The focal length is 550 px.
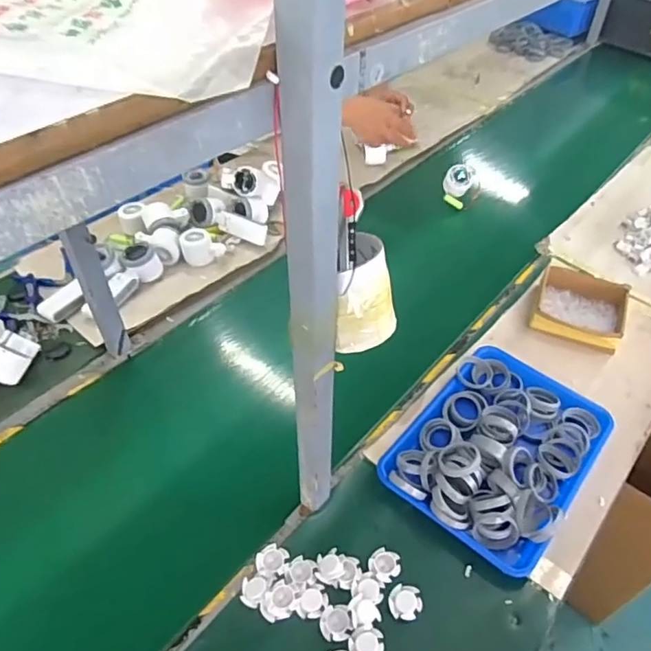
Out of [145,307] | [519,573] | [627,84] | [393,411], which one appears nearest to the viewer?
[519,573]

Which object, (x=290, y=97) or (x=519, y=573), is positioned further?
(x=519, y=573)

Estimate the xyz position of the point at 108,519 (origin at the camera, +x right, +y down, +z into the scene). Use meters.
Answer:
(-0.333, 0.306, 0.876)

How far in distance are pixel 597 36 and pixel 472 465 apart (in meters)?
1.843

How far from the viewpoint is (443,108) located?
160.2 centimetres

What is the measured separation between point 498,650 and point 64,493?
25.81 inches

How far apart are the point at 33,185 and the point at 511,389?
749mm

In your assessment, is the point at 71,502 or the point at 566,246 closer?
the point at 71,502

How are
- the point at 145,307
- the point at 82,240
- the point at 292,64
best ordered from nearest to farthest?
the point at 292,64 < the point at 82,240 < the point at 145,307

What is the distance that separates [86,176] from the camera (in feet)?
0.957

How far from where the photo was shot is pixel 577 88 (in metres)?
1.940

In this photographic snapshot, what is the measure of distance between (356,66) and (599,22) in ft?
6.376

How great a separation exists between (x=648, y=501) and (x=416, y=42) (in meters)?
0.921

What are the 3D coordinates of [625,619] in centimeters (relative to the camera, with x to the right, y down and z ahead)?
(73.1, 71.6, 122.7)

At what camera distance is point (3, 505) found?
0.817m

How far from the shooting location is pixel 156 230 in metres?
1.092

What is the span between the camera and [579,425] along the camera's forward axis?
812mm

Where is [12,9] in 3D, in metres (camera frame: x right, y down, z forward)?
(-0.184, -0.186, 0.360)

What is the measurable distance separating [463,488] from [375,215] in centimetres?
68.7

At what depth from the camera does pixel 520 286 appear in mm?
1057

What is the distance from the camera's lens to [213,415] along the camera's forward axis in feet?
3.203

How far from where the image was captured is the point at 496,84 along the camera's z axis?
1.677m
